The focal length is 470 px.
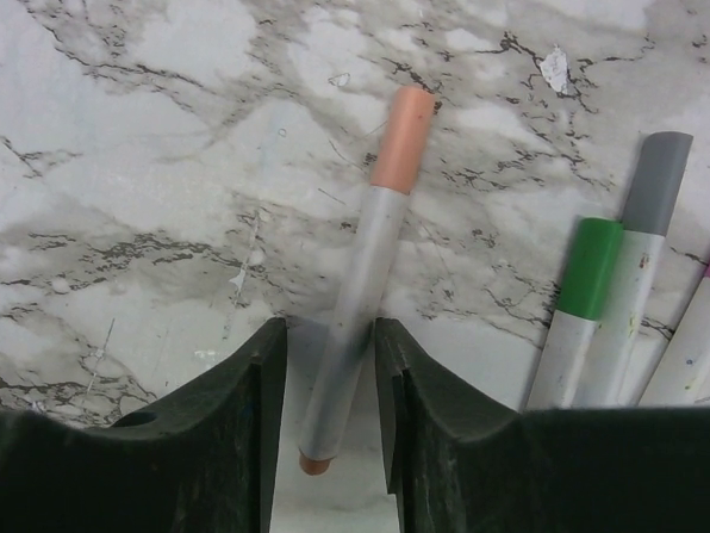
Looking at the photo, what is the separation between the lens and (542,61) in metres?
0.144

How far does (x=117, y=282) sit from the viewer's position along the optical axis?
0.503 ft

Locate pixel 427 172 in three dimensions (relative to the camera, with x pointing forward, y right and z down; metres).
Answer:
(0.148, 0.023, -0.030)

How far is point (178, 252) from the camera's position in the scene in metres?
0.152

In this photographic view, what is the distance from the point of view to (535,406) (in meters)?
0.149

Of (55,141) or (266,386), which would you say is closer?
(266,386)

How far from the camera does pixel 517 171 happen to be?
5.80 inches

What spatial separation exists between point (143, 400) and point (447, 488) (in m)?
0.131

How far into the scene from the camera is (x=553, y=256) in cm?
15.0

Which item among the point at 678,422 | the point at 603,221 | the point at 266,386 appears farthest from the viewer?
the point at 603,221

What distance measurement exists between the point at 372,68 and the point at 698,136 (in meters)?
0.104

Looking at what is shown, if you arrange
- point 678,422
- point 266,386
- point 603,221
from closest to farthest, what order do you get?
point 678,422 → point 266,386 → point 603,221

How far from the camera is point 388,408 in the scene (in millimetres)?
123

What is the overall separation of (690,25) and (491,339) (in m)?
0.113

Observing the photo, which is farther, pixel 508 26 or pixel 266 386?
pixel 508 26

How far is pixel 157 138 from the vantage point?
148 mm

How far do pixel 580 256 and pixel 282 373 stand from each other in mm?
98

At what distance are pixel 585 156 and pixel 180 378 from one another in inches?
5.88

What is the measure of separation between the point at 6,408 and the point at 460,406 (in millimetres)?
160

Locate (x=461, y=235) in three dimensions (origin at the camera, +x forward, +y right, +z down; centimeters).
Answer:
(15.0, 3.4, -1.0)

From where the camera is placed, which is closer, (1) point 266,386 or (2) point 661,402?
(1) point 266,386

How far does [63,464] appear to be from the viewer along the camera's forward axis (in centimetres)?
3.8

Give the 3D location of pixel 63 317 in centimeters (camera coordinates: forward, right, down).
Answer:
(15.5, -9.7, 1.7)
